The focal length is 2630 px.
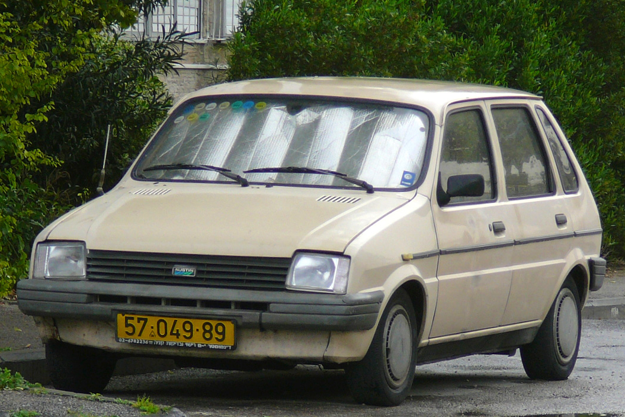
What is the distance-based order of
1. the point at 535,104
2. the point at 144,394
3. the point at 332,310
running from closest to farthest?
the point at 332,310, the point at 144,394, the point at 535,104

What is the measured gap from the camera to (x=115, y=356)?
46.5ft

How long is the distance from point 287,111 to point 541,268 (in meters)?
2.20

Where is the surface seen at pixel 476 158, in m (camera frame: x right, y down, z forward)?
(0.99, -0.30, 15.99)

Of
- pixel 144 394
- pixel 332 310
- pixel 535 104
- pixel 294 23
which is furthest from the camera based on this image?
pixel 294 23

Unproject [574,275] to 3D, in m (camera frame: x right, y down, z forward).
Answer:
(1.79, 0.46, 18.01)

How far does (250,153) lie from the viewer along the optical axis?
49.7ft

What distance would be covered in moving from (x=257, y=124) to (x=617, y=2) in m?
17.6

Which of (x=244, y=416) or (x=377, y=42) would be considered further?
(x=377, y=42)

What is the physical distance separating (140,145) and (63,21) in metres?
4.64

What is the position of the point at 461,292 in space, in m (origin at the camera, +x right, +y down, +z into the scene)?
(0.85, 0.48, 15.09)

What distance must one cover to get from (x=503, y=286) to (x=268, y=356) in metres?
3.17

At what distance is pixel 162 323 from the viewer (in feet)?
43.3

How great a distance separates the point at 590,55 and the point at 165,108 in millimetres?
8220

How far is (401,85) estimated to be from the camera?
16.3m

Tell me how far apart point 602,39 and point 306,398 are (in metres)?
19.0

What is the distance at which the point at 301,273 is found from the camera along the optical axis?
1295 cm

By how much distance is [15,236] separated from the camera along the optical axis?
71.0 feet

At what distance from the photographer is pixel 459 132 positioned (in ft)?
51.8

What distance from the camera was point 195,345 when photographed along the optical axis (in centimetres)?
1313

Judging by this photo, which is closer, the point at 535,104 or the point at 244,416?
the point at 244,416

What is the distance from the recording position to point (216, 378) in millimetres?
16688
